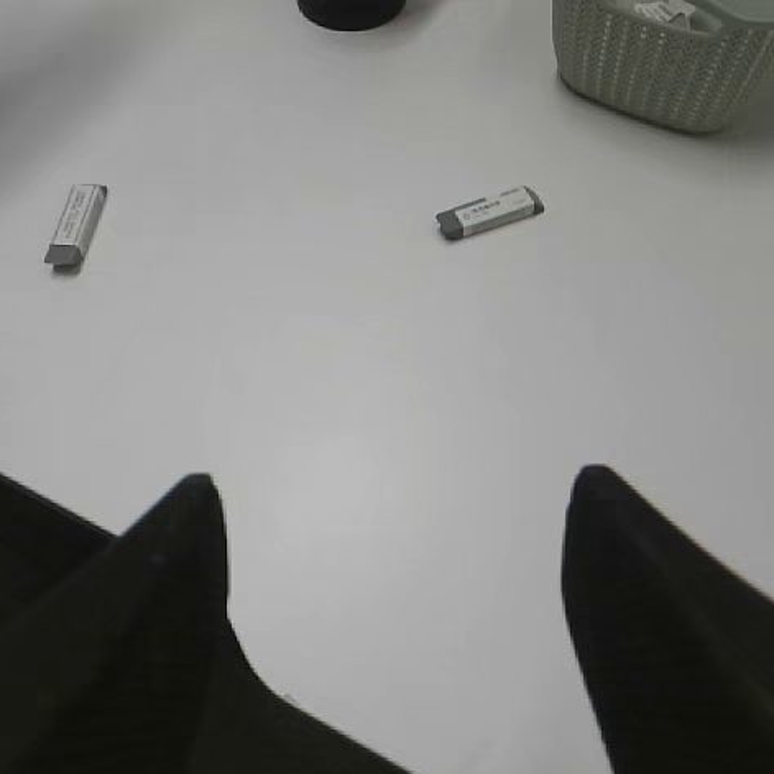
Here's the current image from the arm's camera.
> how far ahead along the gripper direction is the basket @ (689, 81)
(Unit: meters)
About 0.382 meters, forward only.
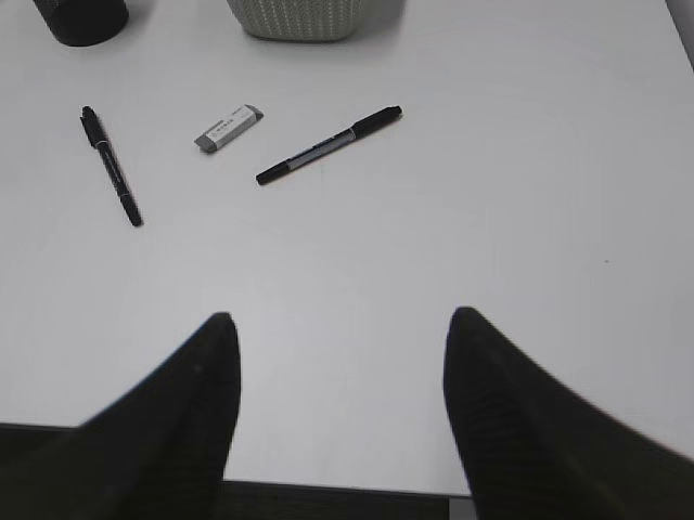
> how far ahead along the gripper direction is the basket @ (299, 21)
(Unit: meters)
About 0.429 meters, forward only.
